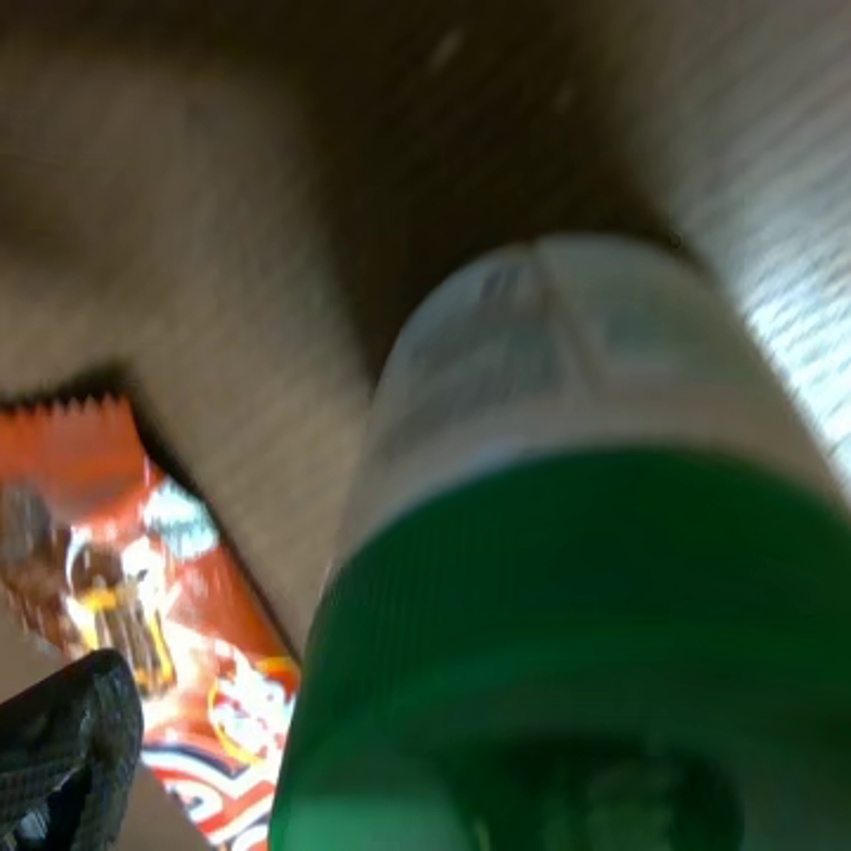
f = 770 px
1. If you tore the picture into two strips with a vertical tear separating the green lid from the small packet seen at column 79, row 528, which strip would the green lid be on, the right or left strip?
a) left b) right
b
2. If you average the pixel positions of the small packet seen at column 79, row 528 and the green lid, is the result to the left or right of the green lid?
a) right b) left
b
